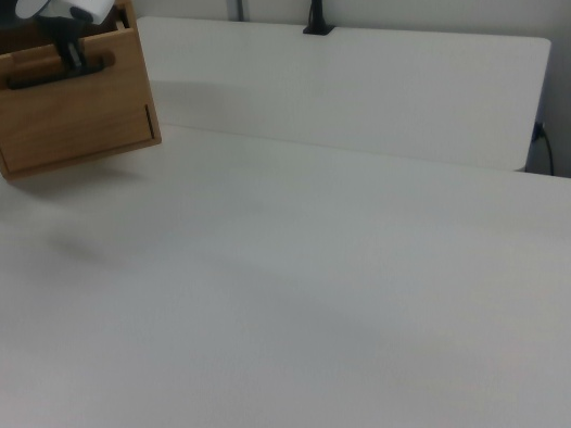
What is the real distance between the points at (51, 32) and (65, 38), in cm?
2.4
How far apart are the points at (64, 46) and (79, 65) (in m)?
0.036
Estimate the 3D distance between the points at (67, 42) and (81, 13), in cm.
9.0
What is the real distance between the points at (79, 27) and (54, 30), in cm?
3.9
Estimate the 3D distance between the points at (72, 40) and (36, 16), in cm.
6.4
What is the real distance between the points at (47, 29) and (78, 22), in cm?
4.6
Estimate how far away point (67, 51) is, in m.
0.986
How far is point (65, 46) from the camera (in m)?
0.980
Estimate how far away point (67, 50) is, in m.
0.984
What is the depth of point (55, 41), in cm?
99.4
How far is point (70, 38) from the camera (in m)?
0.970
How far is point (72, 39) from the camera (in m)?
0.975
